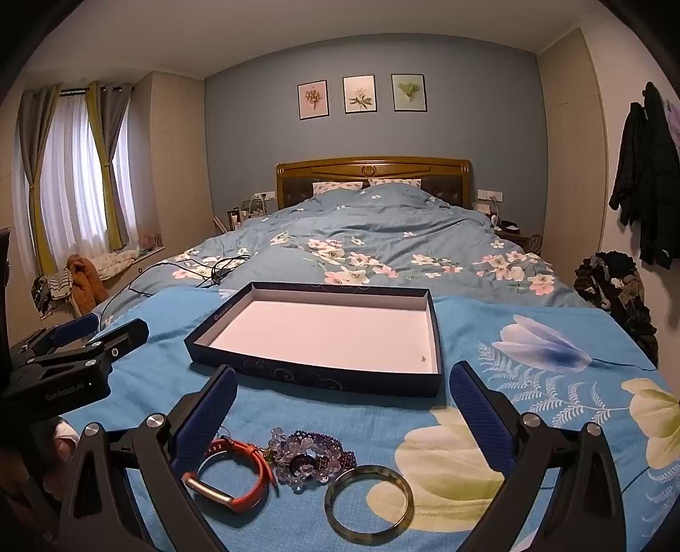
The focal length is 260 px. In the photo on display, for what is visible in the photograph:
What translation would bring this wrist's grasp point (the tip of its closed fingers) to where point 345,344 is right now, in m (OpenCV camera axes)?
(0.004, 0.025, 0.190)

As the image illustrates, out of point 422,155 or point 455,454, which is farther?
point 422,155

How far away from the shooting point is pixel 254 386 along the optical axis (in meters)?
0.257

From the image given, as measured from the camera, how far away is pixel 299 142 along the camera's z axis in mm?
2191

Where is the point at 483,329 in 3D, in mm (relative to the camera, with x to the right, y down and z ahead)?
(195, 48, 320)

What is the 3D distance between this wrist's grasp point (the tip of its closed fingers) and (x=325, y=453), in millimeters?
101

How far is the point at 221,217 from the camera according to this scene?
275.5 cm

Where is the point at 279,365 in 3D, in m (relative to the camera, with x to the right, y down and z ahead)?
(-0.062, 0.072, 0.251)

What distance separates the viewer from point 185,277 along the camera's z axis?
0.778m

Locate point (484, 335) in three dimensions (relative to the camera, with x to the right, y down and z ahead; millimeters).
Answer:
(191, 55, 309)

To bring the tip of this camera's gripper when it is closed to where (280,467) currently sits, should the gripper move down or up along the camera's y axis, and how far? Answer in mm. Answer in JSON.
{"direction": "down", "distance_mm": 97}

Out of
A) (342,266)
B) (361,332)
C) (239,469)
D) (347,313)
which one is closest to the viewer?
(239,469)

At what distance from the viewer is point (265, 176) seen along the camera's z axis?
7.945ft

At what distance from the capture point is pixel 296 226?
108.8cm

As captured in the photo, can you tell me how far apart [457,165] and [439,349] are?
2.243m

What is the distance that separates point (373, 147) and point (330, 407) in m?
2.359

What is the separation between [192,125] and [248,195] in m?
1.117

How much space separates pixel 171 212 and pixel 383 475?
2788mm

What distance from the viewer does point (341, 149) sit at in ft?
7.060

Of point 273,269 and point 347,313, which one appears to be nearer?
point 347,313

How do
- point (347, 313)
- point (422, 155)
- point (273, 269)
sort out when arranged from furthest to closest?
point (422, 155), point (273, 269), point (347, 313)

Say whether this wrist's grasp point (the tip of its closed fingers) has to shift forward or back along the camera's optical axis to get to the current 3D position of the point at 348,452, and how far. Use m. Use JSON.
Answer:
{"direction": "forward", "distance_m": 0.052}

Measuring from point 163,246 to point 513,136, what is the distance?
3475 mm

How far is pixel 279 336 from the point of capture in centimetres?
34.1

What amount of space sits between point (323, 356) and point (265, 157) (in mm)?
2614

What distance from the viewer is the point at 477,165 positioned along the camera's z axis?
1914 millimetres

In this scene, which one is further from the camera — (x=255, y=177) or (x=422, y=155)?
(x=255, y=177)
